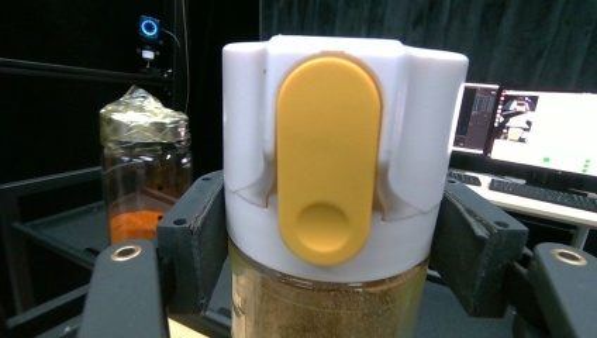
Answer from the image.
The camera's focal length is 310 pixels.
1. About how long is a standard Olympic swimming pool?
An Olympic swimming pool is 50 metres long.
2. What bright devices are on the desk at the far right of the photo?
Computer monitors
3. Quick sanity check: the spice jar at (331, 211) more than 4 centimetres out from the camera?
Yep
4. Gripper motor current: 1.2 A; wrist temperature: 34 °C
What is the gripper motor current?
1.2 A
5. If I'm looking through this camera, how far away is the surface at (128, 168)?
18.2 centimetres
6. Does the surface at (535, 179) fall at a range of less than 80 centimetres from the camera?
Nope
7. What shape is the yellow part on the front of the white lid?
It is a tall, narrow oval with rounded ends.
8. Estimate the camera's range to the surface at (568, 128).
123.5 centimetres
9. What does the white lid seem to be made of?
Plastic
